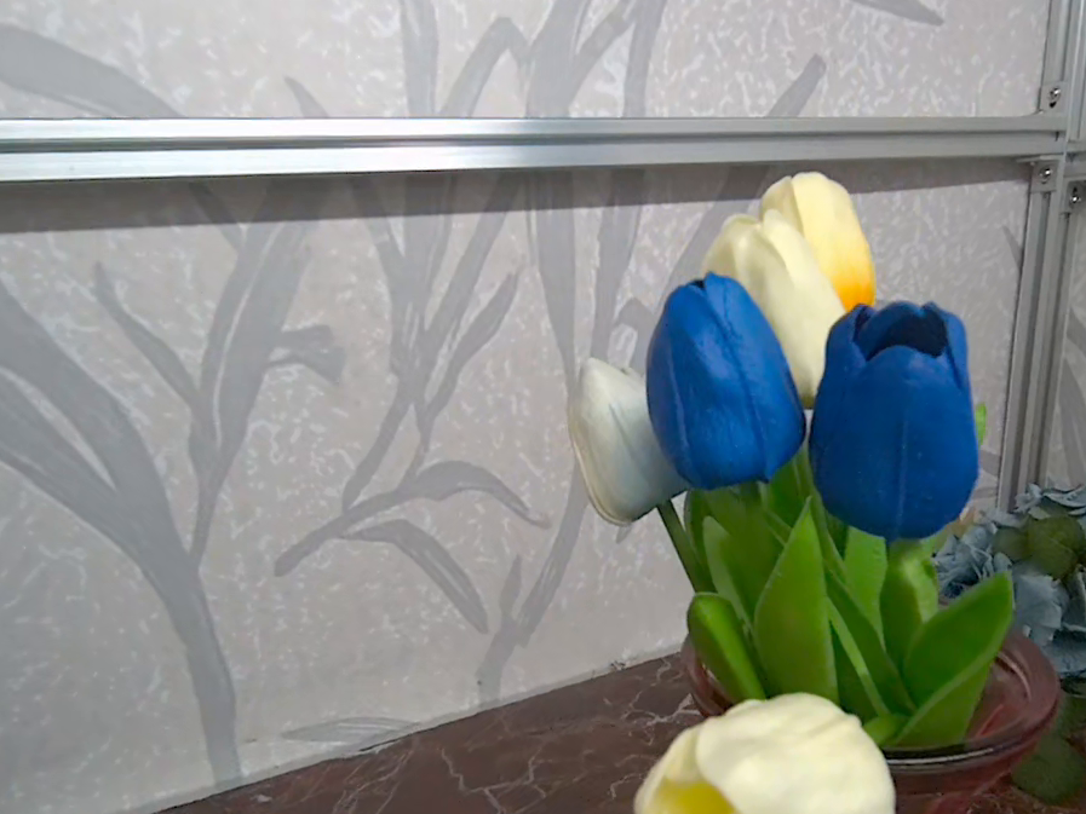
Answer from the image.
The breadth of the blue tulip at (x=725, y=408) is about 3.1 cm.
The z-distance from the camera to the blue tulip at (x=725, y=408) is 16.7 cm.
